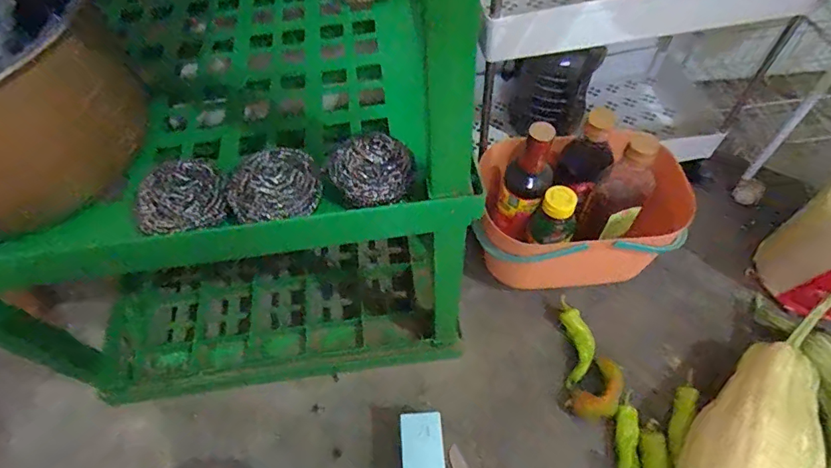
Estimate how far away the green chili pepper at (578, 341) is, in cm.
64.6
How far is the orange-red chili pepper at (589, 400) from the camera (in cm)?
60.4
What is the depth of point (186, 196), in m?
0.347
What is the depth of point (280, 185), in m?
0.340
